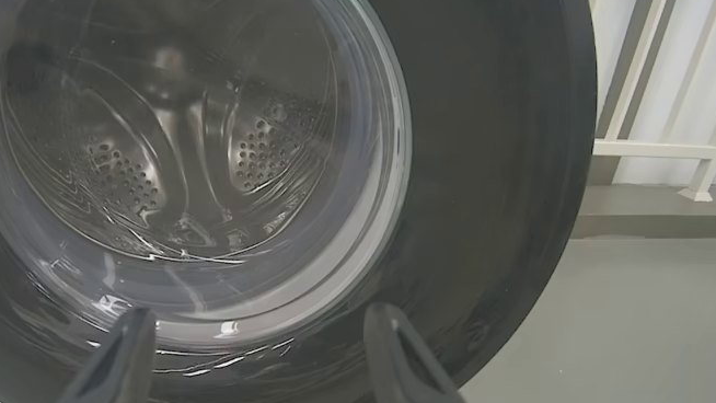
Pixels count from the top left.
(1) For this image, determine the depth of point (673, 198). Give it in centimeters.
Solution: about 163.3 centimeters
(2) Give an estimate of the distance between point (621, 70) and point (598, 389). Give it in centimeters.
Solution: about 84.9 centimeters
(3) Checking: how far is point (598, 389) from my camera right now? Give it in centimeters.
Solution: about 100.9 centimeters
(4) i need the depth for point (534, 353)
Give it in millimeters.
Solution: about 1083 millimeters
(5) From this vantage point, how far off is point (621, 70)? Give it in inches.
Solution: about 58.9 inches
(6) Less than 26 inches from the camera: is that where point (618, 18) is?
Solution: no
